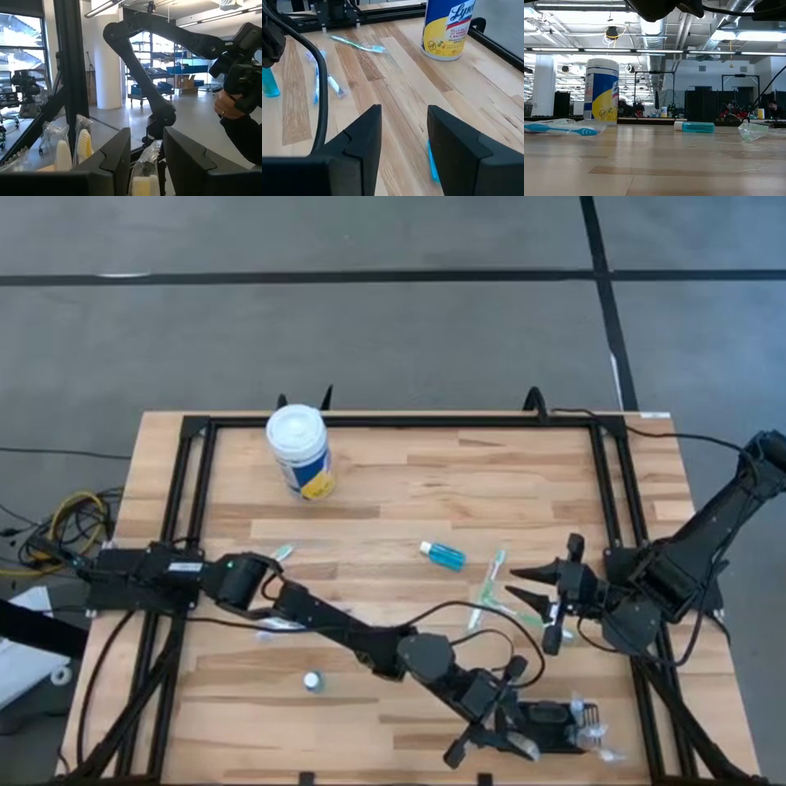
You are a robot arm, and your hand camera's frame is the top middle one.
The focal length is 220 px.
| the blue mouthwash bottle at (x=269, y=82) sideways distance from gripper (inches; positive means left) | 9 |
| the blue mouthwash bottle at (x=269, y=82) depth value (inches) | 16 |
